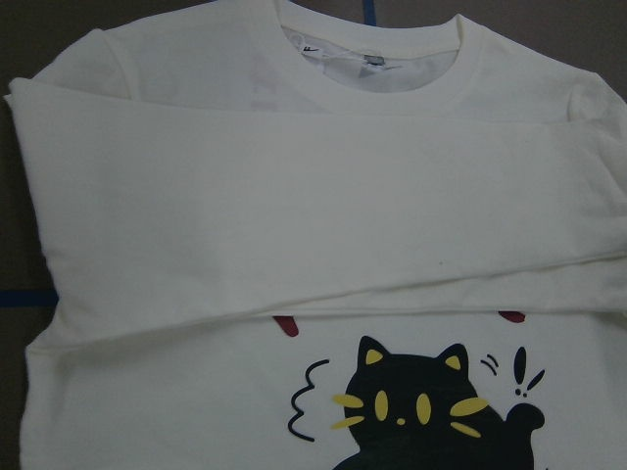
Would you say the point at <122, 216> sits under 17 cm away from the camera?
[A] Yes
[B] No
B
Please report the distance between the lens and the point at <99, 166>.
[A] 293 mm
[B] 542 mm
A
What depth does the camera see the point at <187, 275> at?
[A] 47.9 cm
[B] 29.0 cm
B
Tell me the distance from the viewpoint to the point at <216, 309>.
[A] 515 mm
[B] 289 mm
B
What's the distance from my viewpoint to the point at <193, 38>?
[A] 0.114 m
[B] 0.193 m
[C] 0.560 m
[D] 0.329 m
D
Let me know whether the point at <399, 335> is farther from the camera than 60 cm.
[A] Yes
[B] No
B
